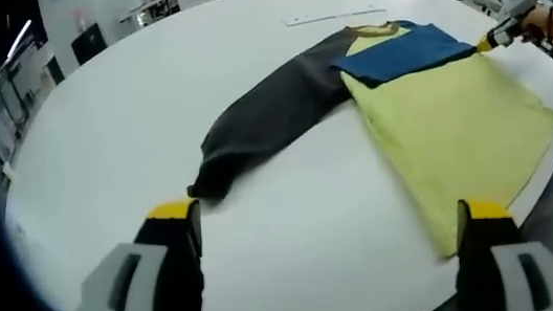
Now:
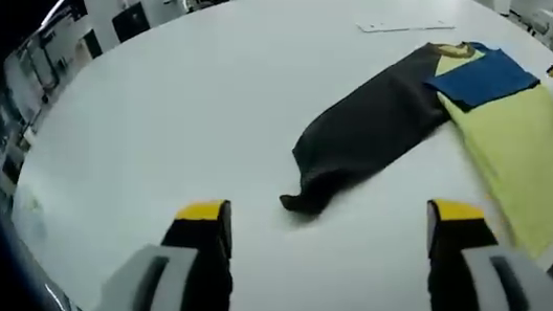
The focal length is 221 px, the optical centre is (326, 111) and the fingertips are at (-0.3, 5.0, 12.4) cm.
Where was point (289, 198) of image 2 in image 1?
[192, 187]
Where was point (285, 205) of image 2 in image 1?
[190, 194]
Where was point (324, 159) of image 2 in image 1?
[220, 148]
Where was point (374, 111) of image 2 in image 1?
[275, 97]
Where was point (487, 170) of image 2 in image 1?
[389, 144]
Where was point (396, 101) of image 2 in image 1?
[296, 85]
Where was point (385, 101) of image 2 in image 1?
[285, 86]
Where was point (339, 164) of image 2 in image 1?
[236, 150]
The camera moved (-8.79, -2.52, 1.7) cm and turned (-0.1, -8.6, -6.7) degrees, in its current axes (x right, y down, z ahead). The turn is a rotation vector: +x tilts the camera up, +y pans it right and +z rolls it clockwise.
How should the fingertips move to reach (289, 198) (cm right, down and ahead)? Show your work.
Match in image 1: (192, 187)
Lens distortion: too large to triangulate
Depth ~ 20.4 cm
Right of the camera ~ -3.6 cm
Down from the camera ~ 8.6 cm
Offset = (right, down, depth) - fingertips = (-3.6, 8.6, 20.4) - (-0.3, 5.0, 12.4) = (-3.3, 3.6, 8.0) cm
Between the fingers? no
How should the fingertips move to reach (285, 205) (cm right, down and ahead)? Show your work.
Match in image 1: (190, 194)
Lens distortion: too large to triangulate
Depth ~ 20.4 cm
Right of the camera ~ -4.1 cm
Down from the camera ~ 9.4 cm
Offset = (right, down, depth) - fingertips = (-4.1, 9.4, 20.4) - (-0.3, 5.0, 12.4) = (-3.8, 4.4, 8.0) cm
Between the fingers? no
